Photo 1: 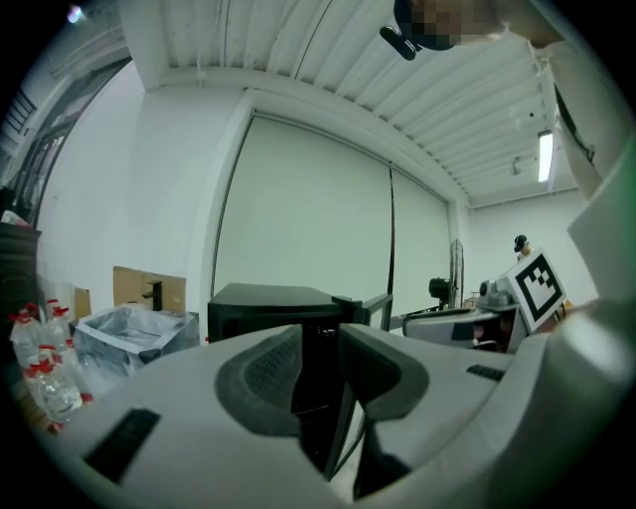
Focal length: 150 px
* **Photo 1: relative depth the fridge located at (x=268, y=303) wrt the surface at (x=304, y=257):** -869mm
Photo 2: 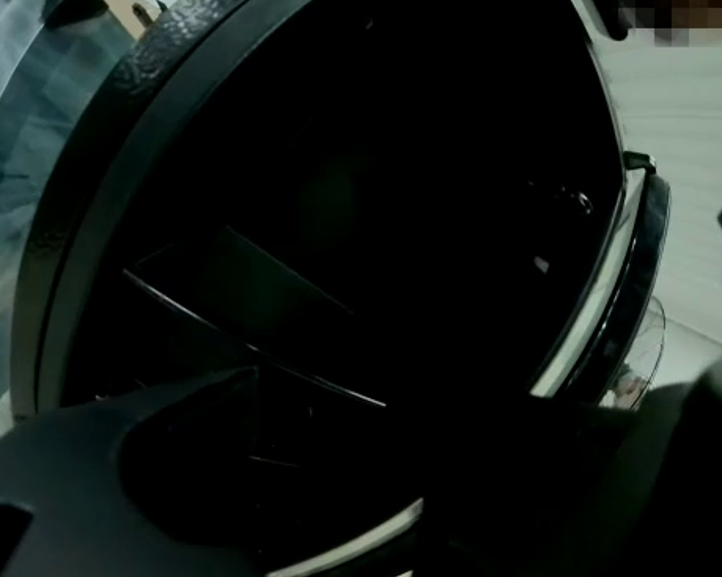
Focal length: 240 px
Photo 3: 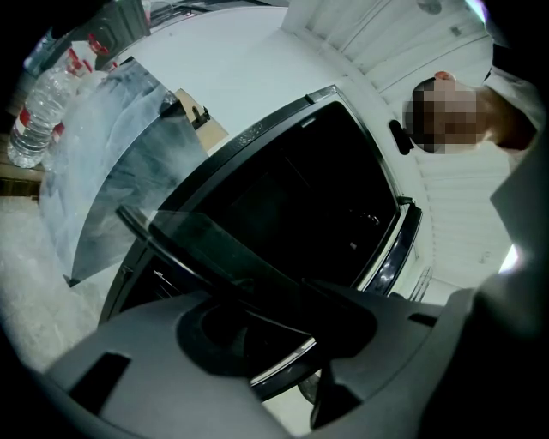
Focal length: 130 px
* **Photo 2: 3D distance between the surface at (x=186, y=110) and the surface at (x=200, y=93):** 7mm
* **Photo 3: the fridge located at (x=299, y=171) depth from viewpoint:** 470mm
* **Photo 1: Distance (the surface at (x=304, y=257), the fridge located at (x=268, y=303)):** 872mm
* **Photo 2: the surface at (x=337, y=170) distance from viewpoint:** 343mm
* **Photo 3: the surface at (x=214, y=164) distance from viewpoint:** 141mm
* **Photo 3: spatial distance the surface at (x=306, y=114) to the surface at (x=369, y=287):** 347mm
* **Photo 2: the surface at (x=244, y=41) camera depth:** 42mm
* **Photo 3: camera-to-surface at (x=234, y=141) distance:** 145mm
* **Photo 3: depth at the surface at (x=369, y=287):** 218mm
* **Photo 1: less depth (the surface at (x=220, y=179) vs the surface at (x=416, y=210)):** The surface at (x=220, y=179)
